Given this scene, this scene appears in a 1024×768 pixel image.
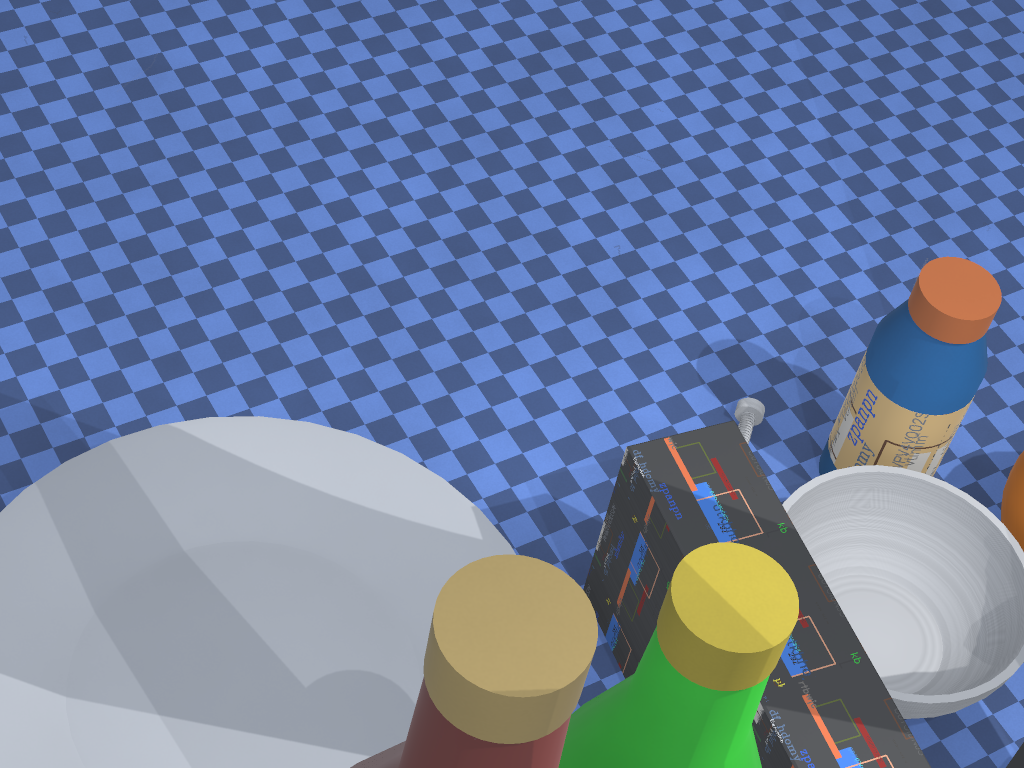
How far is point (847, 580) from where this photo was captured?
73.1 cm

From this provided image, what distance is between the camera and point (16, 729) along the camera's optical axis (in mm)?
640

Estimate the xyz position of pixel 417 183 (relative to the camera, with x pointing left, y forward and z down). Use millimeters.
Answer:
(41, 838, -87)

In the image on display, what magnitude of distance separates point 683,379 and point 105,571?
0.810 ft

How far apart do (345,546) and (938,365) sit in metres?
0.22

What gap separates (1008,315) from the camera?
83.7cm

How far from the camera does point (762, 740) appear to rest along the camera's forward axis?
0.60 meters

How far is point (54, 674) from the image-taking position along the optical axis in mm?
660

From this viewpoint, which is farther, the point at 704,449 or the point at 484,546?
the point at 484,546

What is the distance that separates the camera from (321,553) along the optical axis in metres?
0.71

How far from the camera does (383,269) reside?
80.4 centimetres

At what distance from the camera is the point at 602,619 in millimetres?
704

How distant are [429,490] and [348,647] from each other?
67 millimetres

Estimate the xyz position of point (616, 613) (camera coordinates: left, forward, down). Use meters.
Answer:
(-0.037, 0.689, 0.082)

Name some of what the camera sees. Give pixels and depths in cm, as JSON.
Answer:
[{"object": "bowl", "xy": [918, 582], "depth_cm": 73.1}]

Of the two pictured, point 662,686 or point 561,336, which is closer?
point 662,686

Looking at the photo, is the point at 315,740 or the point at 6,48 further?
the point at 6,48

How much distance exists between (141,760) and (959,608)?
303mm
